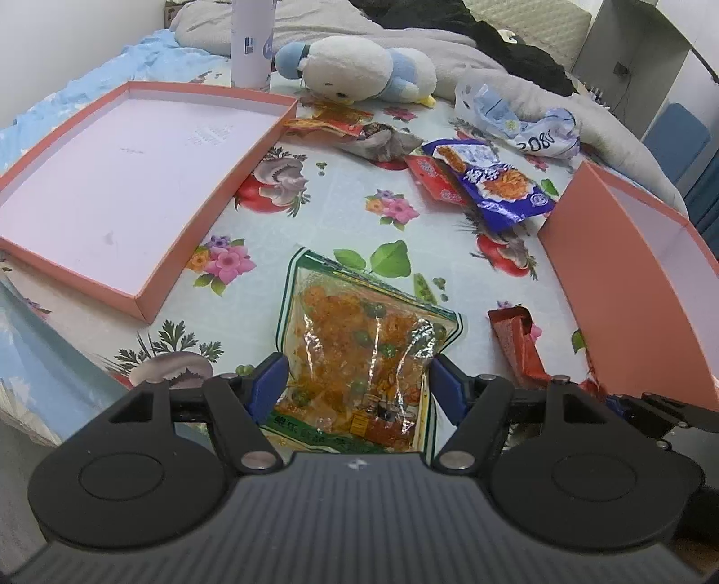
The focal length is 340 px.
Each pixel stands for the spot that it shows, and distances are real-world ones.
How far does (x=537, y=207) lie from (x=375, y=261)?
220 mm

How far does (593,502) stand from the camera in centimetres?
4.0

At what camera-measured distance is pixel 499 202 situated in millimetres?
351

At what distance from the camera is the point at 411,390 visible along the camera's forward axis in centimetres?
14.0

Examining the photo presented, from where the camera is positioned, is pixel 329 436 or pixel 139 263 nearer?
pixel 329 436

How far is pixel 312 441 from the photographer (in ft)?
0.432

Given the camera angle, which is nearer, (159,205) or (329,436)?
(329,436)

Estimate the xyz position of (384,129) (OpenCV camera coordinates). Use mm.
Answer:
(31, -187, 383)

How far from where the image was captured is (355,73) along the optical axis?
1.335 feet

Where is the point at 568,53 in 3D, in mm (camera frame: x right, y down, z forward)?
(1238, -1355, 1340)

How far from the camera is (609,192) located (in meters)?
0.259

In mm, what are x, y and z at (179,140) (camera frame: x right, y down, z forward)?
(-221, -173, 343)

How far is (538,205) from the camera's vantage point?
358mm

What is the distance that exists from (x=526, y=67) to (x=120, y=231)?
0.932 metres

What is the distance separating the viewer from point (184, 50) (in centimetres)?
56.0

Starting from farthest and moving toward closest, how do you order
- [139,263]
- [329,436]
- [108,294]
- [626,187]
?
[626,187] → [139,263] → [108,294] → [329,436]

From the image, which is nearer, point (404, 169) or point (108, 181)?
point (108, 181)

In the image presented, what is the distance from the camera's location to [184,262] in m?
0.240

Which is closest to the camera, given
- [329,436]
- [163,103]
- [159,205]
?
[329,436]

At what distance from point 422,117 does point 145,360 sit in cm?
52.0

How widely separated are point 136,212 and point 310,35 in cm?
51.1

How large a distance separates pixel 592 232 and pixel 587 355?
12.7 cm

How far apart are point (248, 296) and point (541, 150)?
0.543 meters
